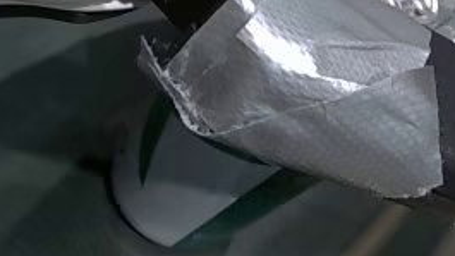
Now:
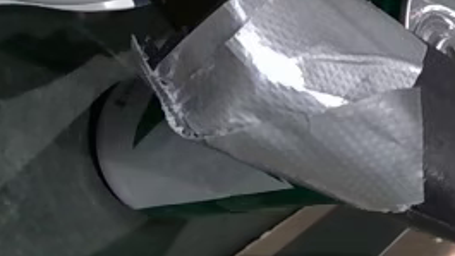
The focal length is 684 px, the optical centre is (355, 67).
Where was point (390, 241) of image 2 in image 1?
[451, 230]
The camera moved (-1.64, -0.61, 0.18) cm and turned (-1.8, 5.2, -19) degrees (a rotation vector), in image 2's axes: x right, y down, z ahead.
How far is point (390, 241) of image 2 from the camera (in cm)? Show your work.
In image 1: (451, 230)
Lens distortion: small
With the camera's turn undone = (451, 230) rotated by (1.8, -5.2, 19) degrees = (335, 219)
Shift in x = 335 - 390 = -55 px
Pixels from centre = 335 - 355 = -20 px
Depth = (focal length × move right - pixels from centre × move ahead) / shift = (684 × (-1.64) - (-20) × 0.18) / (-55) = (-1121.76 - (-3.6)) / (-55) = -1118.16 / (-55) = 20.3 cm
